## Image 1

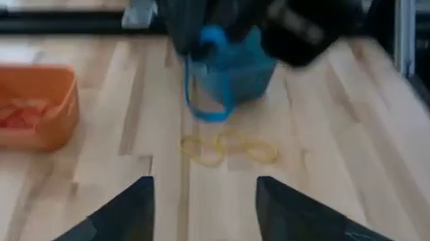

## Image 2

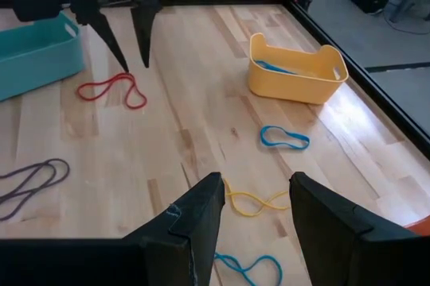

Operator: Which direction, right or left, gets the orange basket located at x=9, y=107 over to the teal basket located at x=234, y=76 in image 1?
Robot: Right.
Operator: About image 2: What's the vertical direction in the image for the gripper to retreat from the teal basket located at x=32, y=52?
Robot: Down.
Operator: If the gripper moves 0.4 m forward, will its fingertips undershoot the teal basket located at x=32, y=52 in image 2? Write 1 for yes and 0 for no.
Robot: 0
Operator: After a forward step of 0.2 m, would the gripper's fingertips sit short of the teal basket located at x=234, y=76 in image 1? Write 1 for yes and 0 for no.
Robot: 1
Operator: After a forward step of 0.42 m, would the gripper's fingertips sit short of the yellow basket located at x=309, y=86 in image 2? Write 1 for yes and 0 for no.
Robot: 0
